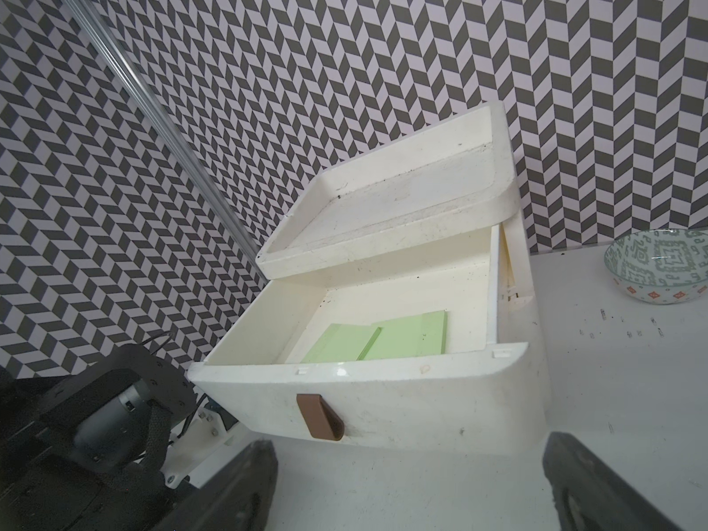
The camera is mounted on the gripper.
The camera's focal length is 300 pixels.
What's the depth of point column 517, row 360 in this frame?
0.128 metres from the camera.
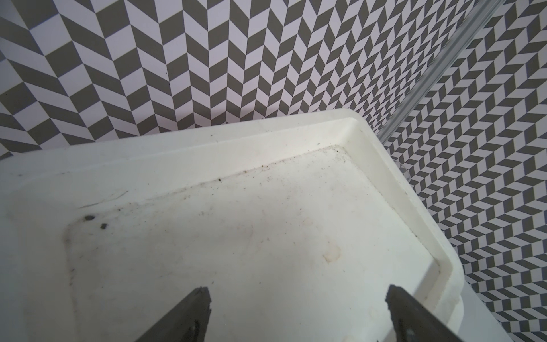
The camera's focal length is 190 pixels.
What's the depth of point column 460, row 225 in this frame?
0.565 metres from the camera.
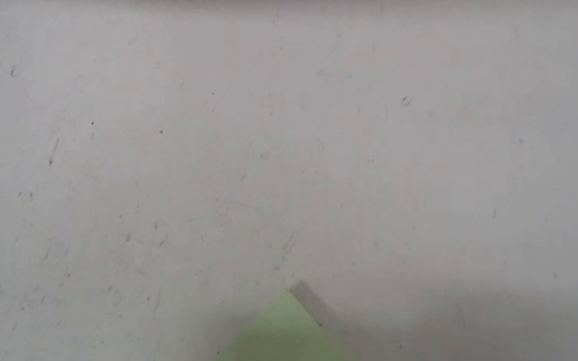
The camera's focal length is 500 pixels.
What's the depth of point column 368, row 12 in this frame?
0.173 metres from the camera.
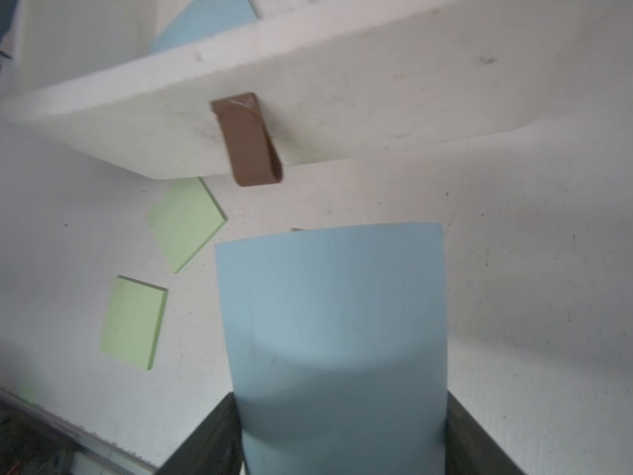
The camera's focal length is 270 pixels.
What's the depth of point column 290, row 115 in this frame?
0.117 metres from the camera.
